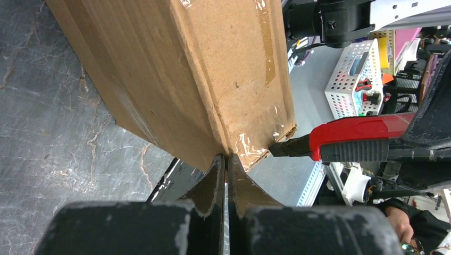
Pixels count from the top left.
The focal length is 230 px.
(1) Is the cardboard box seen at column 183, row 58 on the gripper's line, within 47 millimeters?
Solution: No
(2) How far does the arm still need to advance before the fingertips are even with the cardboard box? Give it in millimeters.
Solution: 15
